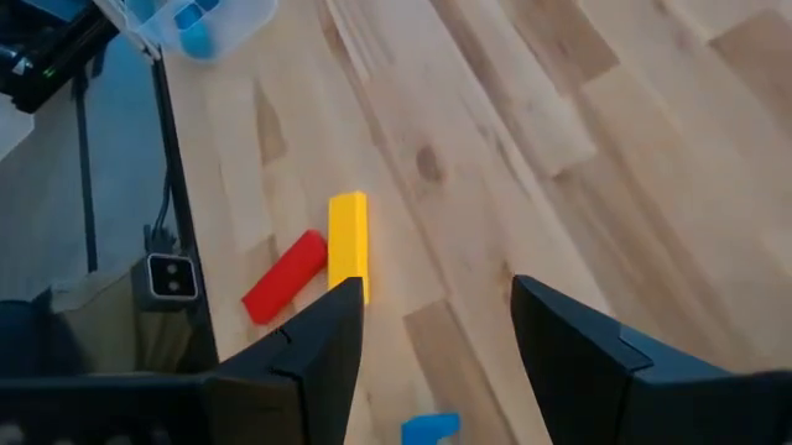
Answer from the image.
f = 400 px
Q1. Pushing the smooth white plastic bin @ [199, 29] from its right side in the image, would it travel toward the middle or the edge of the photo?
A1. The edge.

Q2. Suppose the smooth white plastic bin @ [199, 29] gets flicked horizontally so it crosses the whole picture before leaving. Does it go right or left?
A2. Right.

